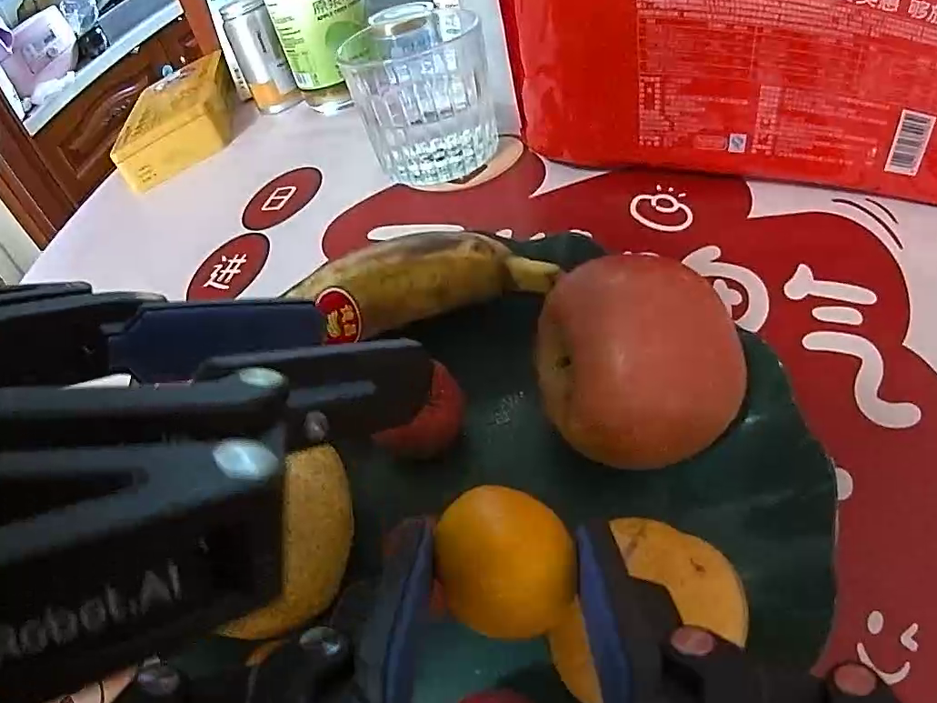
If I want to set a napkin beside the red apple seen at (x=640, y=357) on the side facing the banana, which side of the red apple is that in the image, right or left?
left

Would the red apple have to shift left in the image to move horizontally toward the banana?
yes

